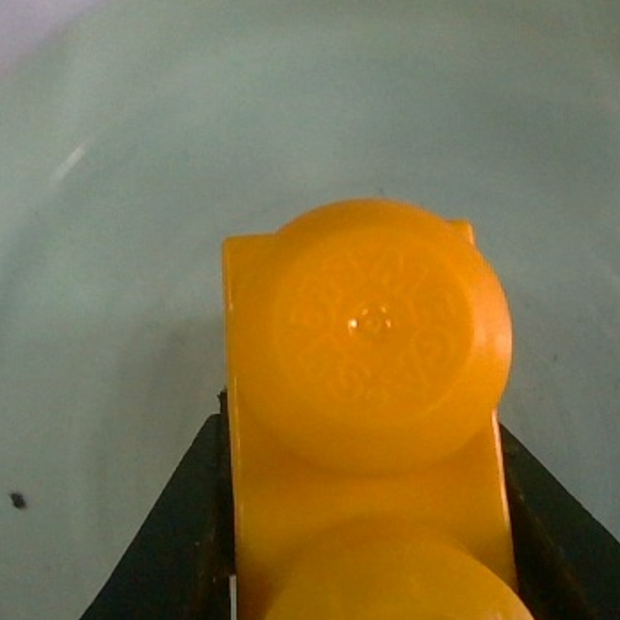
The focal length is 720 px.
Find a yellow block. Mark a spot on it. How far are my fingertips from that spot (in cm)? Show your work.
Where the fingertips would meet: pixel (342, 446), depth ~ 10.0 cm
Yellow block: pixel (368, 331), depth ~ 7.1 cm
Ahead = object depth - fingertip depth = 7.1 - 10.0 = -2.9 cm
Right of the fingertips ~ 0.0 cm
Down from the fingertips ~ -1.8 cm
Total distance = sqrt(ahead**2 + right**2 + down**2) = sqrt((-2.9)**2 + 0.0**2 + (-1.8)**2) = 3.4 cm
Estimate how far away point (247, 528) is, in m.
0.075
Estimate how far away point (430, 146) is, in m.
0.135
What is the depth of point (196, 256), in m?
0.133
